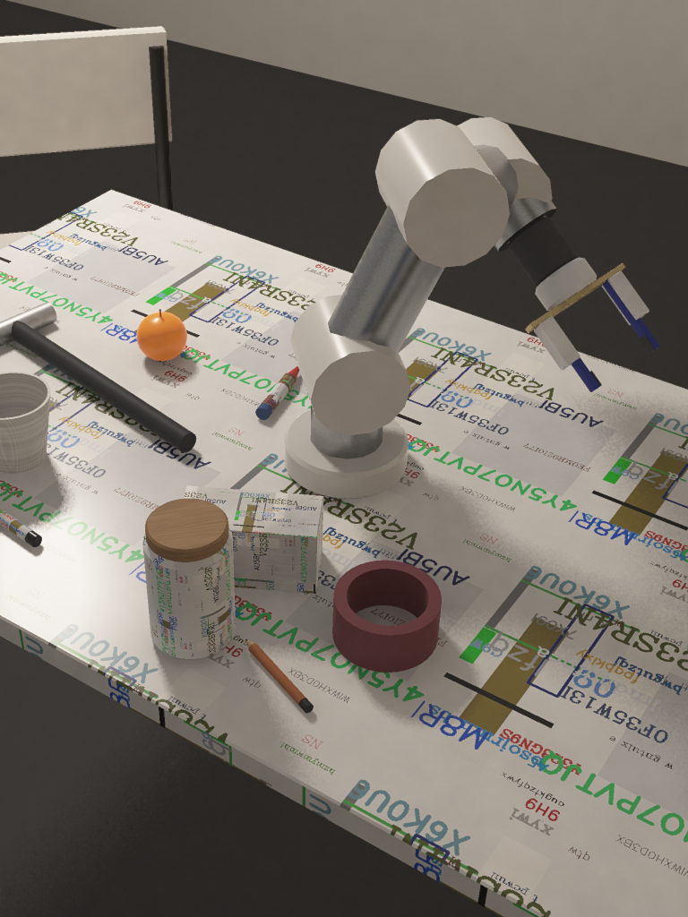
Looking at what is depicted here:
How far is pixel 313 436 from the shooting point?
1394 mm

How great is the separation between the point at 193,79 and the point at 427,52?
0.81 metres

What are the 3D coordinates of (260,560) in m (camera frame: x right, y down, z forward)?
(-0.080, 0.097, 1.247)

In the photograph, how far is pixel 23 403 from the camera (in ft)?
4.69

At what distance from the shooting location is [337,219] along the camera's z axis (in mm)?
3648

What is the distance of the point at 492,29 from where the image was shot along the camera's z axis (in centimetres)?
407.6

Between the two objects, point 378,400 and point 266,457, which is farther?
point 266,457

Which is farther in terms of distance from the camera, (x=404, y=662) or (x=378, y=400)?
(x=378, y=400)

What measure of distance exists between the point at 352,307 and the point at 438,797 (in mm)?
488

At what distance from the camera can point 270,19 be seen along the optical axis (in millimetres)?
4466

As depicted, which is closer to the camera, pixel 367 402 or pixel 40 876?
pixel 367 402

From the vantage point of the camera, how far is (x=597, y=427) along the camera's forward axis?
1501 millimetres

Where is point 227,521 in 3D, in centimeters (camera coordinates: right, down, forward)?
(-10.3, 5.6, 114.3)

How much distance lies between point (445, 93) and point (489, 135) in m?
2.97

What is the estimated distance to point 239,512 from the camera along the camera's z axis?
1249 millimetres

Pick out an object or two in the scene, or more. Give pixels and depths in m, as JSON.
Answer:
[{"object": "hammer", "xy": [90, 376], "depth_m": 1.513}, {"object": "jar", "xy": [190, 578], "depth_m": 1.126}]

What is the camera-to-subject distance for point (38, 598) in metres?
1.25

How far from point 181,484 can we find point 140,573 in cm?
14.5
